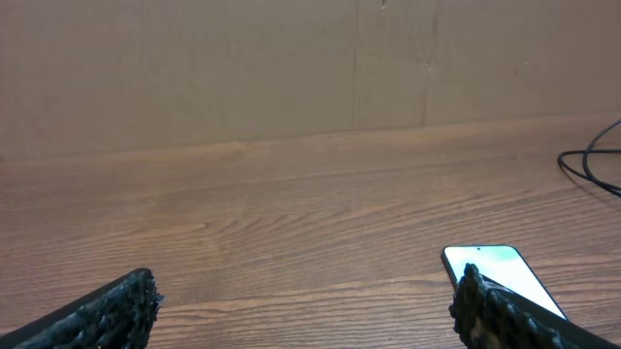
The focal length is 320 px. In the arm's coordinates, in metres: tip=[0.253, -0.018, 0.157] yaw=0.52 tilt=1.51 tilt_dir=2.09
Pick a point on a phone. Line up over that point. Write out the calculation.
Phone: pixel (499, 261)
Spot straight below the gripper: below the image
Error right in the image ≈ 0.182 m
Error up in the image ≈ 0.161 m
Image right, in the arm's axes = (cos(yaw), sin(yaw)) = (cos(0.52), sin(0.52)) = (0.868, 0.497)
Image up, in the arm's axes = (-sin(yaw), cos(yaw)) = (-0.497, 0.868)
Move = error right × image right + error up × image up = 0.182 × (0.868, 0.497) + 0.161 × (-0.497, 0.868) = (0.078, 0.230) m
Target = tip + move = (0.253, -0.018) + (0.078, 0.230) = (0.331, 0.212) m
Length of the move = √(0.078² + 0.230²) = 0.243 m
Already lined up (within 0.02 m)? 0.243 ≥ 0.02, so no
